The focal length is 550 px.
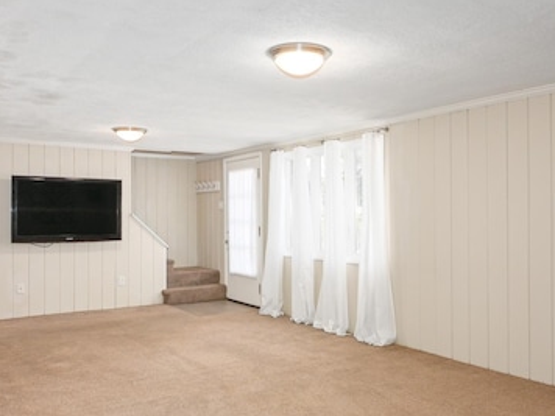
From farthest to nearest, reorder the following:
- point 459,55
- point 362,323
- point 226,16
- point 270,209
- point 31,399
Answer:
1. point 270,209
2. point 362,323
3. point 31,399
4. point 459,55
5. point 226,16

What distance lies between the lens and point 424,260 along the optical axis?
5.29m

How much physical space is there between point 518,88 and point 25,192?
233 inches

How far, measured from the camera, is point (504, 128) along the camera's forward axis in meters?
4.56

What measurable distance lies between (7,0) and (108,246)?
18.6 ft

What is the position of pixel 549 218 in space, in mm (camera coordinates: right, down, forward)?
(2144, 86, 4260)

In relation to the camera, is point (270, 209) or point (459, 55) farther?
point (270, 209)

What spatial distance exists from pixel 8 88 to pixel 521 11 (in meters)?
3.69

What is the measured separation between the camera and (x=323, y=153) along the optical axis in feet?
21.2

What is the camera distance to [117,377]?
4597 millimetres

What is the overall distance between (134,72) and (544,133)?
10.3 feet

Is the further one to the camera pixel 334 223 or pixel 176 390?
pixel 334 223

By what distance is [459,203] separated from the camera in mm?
4943

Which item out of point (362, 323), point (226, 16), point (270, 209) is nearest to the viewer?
point (226, 16)

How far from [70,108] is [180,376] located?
2611 millimetres

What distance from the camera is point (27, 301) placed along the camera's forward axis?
7309 millimetres

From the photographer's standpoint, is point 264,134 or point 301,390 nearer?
point 301,390

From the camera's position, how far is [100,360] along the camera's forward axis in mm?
5139

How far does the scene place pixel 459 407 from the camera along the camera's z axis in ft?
12.4

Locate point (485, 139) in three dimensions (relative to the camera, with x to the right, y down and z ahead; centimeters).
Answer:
(181, -59, 471)

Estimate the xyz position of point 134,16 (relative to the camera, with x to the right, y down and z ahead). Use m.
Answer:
(-0.71, -0.95, 2.78)

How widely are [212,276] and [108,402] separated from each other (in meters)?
4.85

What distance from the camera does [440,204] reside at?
5.11 m
